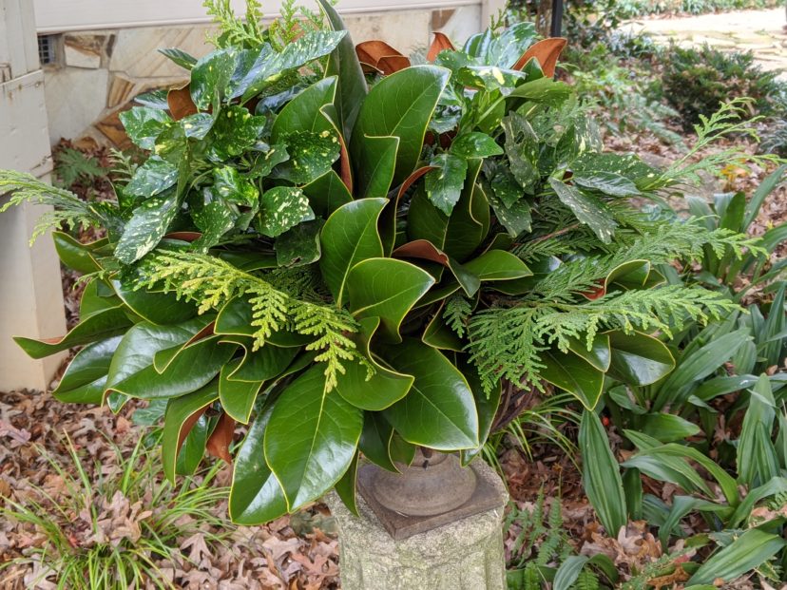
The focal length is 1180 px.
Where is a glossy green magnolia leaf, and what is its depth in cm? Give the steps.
Location: (312, 438)
Edge pixels: (298, 506), (321, 368)
Size in pixels = sqrt((321 - 298)^2 + (506 - 368)^2) = 140 px
Actual size: about 16.2 cm
Distance = focal length * actual size / size in pixels = 1180 * 16.2 / 140 = 136.5 cm
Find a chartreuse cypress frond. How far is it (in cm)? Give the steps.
Location: (577, 321)
Edge pixels: (470, 350), (729, 300)
Size in pixels = sqrt((729 - 470)^2 + (350 - 300)^2) = 264 px
Actual size: about 30.4 cm
Distance = focal length * actual size / size in pixels = 1180 * 30.4 / 264 = 135.9 cm
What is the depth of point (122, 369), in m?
1.401
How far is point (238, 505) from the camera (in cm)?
139.1
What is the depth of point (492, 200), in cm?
140.6
